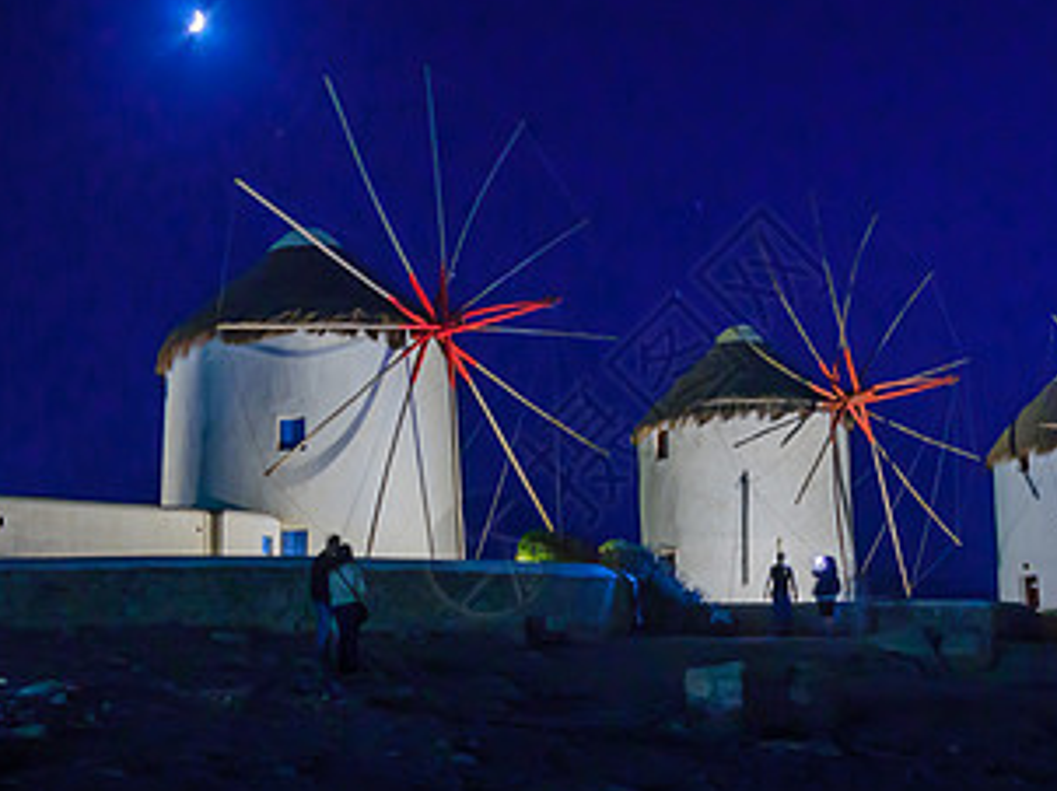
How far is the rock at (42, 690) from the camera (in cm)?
749.2
